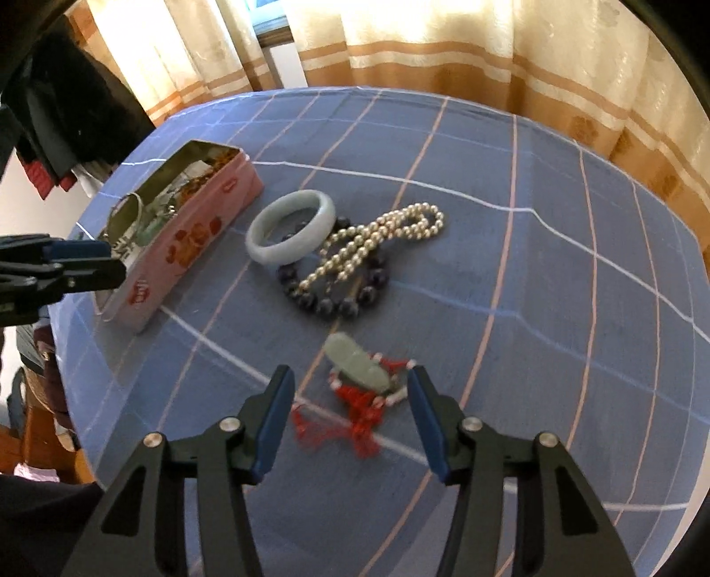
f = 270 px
**Question:** the depth at point 399,333? Measure in mm. Number only.
**Answer:** 157

**Question:** the depth at point 478,235? Measure in mm. Number only.
**Answer:** 174

**Question:** the depth at point 216,102? Measure in mm. Number only.
**Answer:** 405

**Question:** the depth at point 470,224? Measure in mm. Number only.
**Answer:** 179

**Question:** the depth at point 190,275? Measure in mm. Number only.
**Answer:** 211

